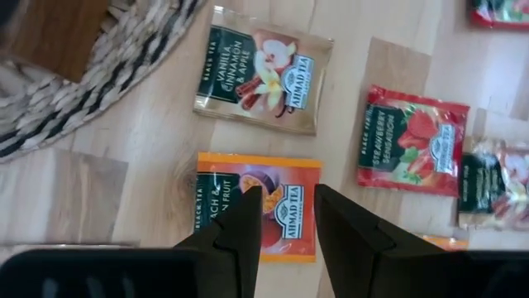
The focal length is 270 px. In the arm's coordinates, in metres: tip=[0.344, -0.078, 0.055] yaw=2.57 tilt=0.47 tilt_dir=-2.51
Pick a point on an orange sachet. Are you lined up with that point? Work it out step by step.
Orange sachet: pixel (291, 212)
Where the gripper would land: (266, 190)
Error right in the image ≈ 0.016 m
Error up in the image ≈ -0.014 m
Image right, in the arm's axes = (cos(yaw), sin(yaw)) = (cos(2.57), sin(2.57)) = (-0.841, 0.541)
Image up, in the arm's axes = (-sin(yaw), cos(yaw)) = (-0.541, -0.841)
Move = error right · image right + error up · image up = 0.016 · (-0.841, 0.541) + (-0.014) · (-0.541, -0.841) = (-0.006, 0.020) m
Goal = tip + move = (0.344, -0.078) + (-0.006, 0.020) = (0.338, -0.058) m
Distance to move = √((-0.006)² + 0.020²) = 0.021 m
Lined up (within 0.02 m)? 0.021 ≥ 0.02, so no
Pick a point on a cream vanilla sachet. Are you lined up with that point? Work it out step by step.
Cream vanilla sachet: pixel (263, 69)
Where the gripper would land: (266, 190)
Error right in the image ≈ -0.003 m
Error up in the image ≈ 0.073 m
Image right, in the arm's axes = (cos(yaw), sin(yaw)) = (cos(2.57), sin(2.57)) = (-0.841, 0.541)
Image up, in the arm's axes = (-sin(yaw), cos(yaw)) = (-0.541, -0.841)
Move = error right · image right + error up · image up = -0.003 · (-0.841, 0.541) + 0.073 · (-0.541, -0.841) = (-0.037, -0.063) m
Goal = tip + move = (0.344, -0.078) + (-0.037, -0.063) = (0.307, -0.141) m
Distance to move = √((-0.037)² + (-0.063)²) = 0.073 m
Lined up (within 0.02 m)? 0.073 ≥ 0.02, so no
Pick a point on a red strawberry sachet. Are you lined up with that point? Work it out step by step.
Red strawberry sachet: pixel (412, 141)
Where the gripper would land: (266, 190)
Error right in the image ≈ 0.099 m
Error up in the image ≈ 0.031 m
Image right, in the arm's axes = (cos(yaw), sin(yaw)) = (cos(2.57), sin(2.57)) = (-0.841, 0.541)
Image up, in the arm's axes = (-sin(yaw), cos(yaw)) = (-0.541, -0.841)
Move = error right · image right + error up · image up = 0.099 · (-0.841, 0.541) + 0.031 · (-0.541, -0.841) = (-0.100, 0.027) m
Goal = tip + move = (0.344, -0.078) + (-0.100, 0.027) = (0.244, -0.051) m
Distance to move = √((-0.100)² + 0.027²) = 0.104 m
Lined up (within 0.02 m)? 0.104 ≥ 0.02, so no
